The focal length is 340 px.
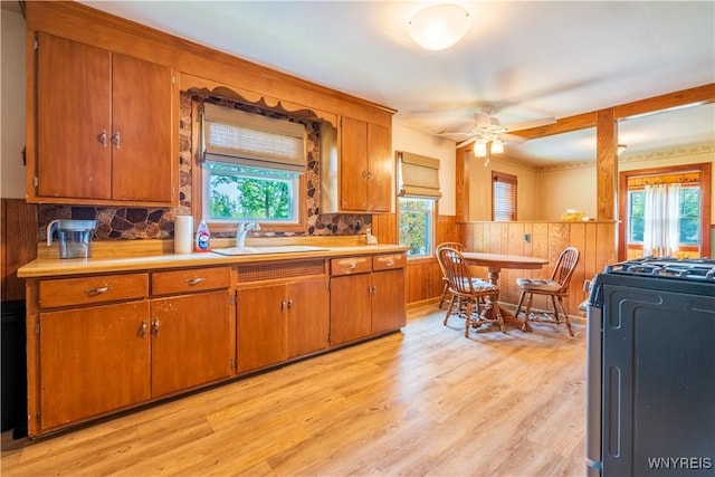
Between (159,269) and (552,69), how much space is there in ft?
11.2

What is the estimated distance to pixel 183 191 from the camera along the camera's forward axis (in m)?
2.70

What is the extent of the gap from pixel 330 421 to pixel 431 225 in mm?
3424

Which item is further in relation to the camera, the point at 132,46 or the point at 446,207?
the point at 446,207

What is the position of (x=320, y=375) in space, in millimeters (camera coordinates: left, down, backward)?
(282, 1037, -2549)

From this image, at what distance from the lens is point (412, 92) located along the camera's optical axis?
3381 mm

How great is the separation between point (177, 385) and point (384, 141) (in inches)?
115

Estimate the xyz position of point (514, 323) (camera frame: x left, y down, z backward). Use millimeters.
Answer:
(-1743, 943, -3752)

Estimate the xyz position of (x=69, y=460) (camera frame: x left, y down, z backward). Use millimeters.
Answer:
(1398, 1080, -1642)

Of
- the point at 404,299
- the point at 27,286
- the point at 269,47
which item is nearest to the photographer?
the point at 27,286

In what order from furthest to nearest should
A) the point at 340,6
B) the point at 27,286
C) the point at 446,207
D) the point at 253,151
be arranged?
the point at 446,207 → the point at 253,151 → the point at 340,6 → the point at 27,286

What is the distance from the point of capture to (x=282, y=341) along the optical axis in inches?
103

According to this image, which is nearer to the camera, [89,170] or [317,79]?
[89,170]

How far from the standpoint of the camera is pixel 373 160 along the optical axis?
3.61m

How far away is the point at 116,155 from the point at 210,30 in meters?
1.05

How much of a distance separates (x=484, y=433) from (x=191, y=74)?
119 inches

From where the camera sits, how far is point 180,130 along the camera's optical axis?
2.68 meters

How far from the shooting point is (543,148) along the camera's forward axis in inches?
222

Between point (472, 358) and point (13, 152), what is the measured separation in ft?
11.8

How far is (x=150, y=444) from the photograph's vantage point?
176 cm

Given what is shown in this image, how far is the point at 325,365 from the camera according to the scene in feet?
8.97

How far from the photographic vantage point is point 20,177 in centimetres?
214

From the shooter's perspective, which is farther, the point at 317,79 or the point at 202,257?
the point at 317,79
